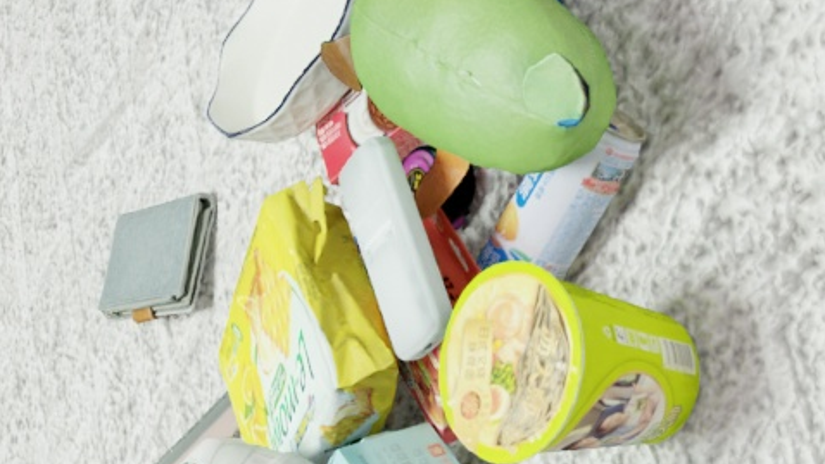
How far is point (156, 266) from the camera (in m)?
1.337
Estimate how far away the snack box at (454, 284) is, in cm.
102.3
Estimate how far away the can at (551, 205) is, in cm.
98.0
